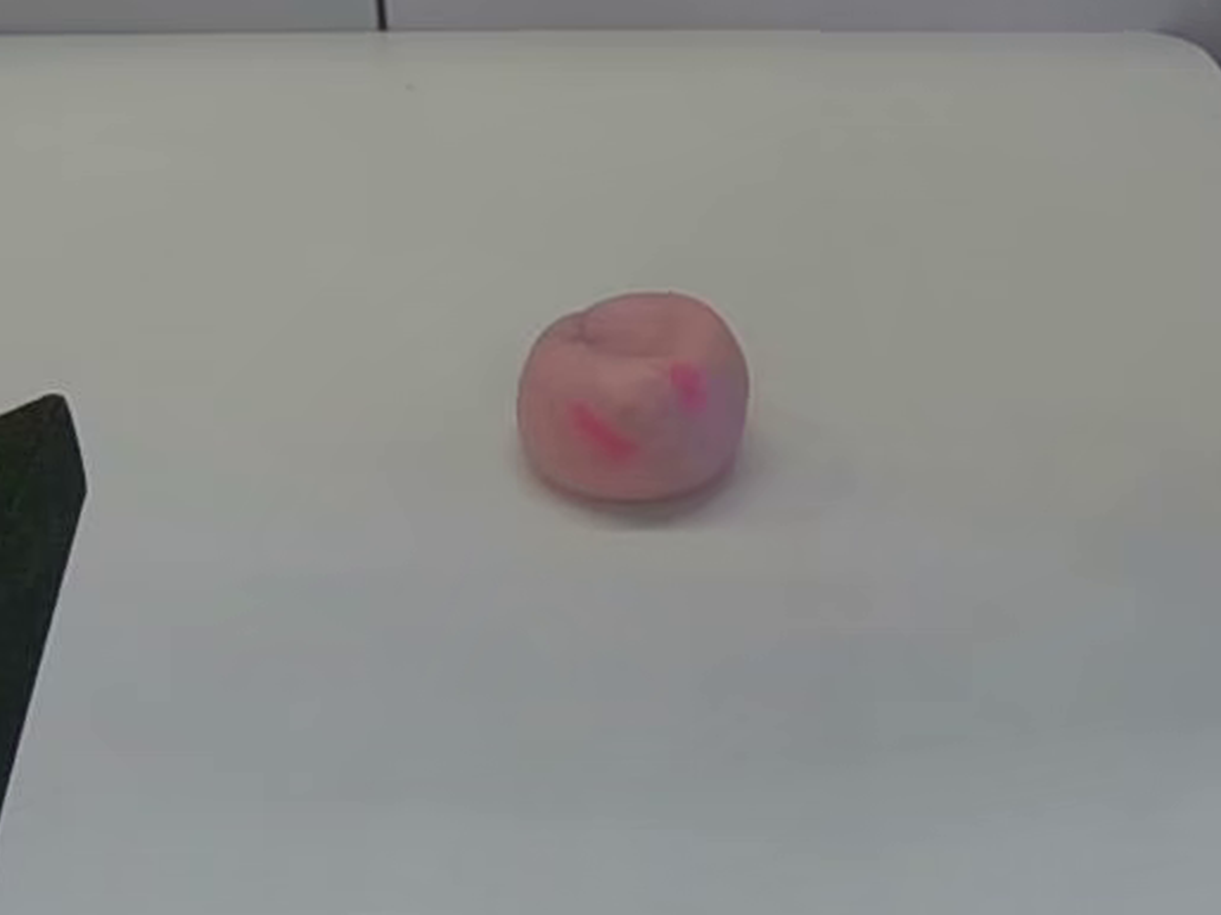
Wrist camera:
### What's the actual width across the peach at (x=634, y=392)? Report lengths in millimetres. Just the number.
62

